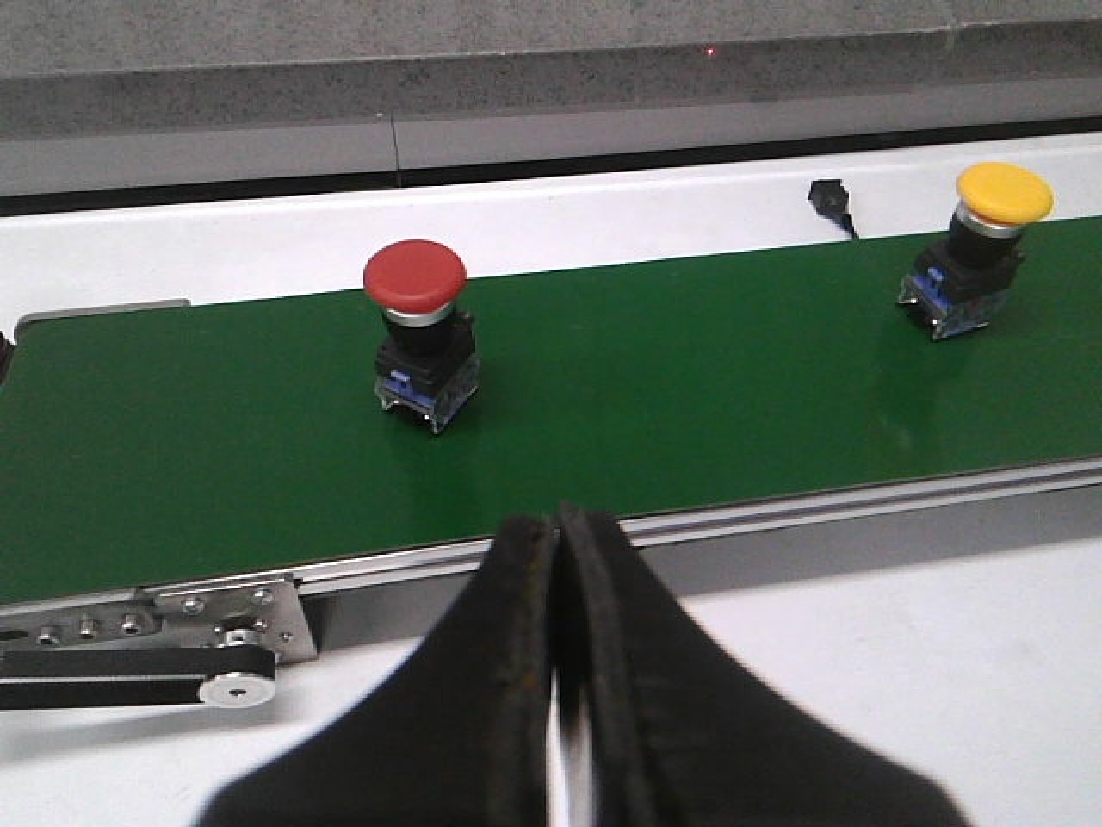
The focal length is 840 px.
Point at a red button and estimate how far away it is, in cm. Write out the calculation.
Position in the image: (410, 276)
Edge pixels: (364, 276), (465, 276)
Apparent size = 465 - 364 = 101 px
Actual size: about 3.6 cm
Distance from the camera = focal length * actual size / apparent size = 840 * 3.6 / 101 = 29.9 cm
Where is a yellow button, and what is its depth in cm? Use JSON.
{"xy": [1004, 193], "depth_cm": 34.0}
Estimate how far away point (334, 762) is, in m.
0.061
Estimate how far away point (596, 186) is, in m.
0.590
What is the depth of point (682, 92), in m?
0.558
